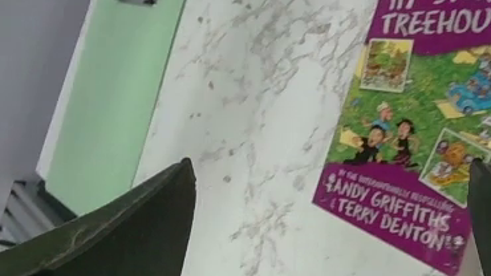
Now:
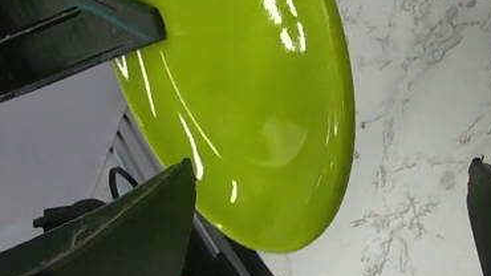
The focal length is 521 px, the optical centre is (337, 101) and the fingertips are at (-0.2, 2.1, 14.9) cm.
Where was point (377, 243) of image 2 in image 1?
[252, 248]
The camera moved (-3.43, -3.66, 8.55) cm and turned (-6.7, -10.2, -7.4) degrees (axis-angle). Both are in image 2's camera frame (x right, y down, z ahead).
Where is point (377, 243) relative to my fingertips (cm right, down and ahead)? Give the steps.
In image 1: (252, 248)
Lens distortion: small
Corrected for the turn = (252, 248) rotated by (6.7, 10.2, 7.4) degrees = (333, 177)
Disparity in y = 177 - 243 = -66 px
Pixels from centre = 177 - 101 = 76 px
Depth = (focal length × move down - pixels from centre × move ahead) / disparity = (521 × (-3.66) - 76 × 8.55) / (-66) = (-1906.86 - 649.8) / (-66) = -2556.66 / (-66) = 38.7 cm
Right of the camera = (x - centre x) × depth / focal length = (377 - 337) × 38.7 / 521 = 3.0 cm
Down from the camera = (y - centre y) × depth / focal length = (243 - 101) × 38.7 / 521 = 10.5 cm
From the fingertips = (right, down, depth) - fingertips = (3.0, 10.5, 38.7) - (-0.2, 2.1, 14.9) = (3.2, 8.4, 23.8) cm
Between the fingers? no
